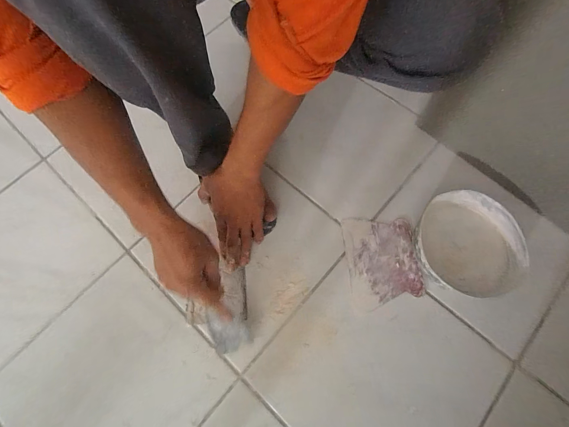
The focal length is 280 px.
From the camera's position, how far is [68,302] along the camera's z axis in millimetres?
497

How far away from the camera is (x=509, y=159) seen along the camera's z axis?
47.7cm

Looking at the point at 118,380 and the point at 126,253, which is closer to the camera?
the point at 118,380

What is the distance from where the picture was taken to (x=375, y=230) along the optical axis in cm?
51.7

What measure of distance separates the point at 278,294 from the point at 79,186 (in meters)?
0.461

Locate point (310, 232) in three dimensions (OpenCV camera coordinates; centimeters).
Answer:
(5.0, 3.7, 52.6)

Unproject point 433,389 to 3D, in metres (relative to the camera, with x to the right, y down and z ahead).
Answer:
(0.233, 0.274, 0.433)

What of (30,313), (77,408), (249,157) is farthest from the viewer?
(30,313)

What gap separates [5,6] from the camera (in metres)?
0.224

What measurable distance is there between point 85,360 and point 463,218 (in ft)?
2.287

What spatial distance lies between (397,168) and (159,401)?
59.2 centimetres

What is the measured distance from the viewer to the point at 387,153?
574 mm

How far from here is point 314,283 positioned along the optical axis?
0.492 meters

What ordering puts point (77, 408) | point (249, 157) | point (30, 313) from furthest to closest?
point (30, 313)
point (77, 408)
point (249, 157)

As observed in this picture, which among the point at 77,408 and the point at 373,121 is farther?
the point at 373,121

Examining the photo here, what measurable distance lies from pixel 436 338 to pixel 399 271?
11.8 centimetres

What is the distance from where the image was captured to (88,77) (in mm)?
294

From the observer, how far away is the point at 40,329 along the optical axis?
0.480 metres

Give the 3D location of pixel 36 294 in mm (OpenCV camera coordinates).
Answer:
(-457, 150, 511)

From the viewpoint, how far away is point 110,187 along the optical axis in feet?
1.121

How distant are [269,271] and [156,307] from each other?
0.210 meters

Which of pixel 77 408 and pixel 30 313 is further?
pixel 30 313

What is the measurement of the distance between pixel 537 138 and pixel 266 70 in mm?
396
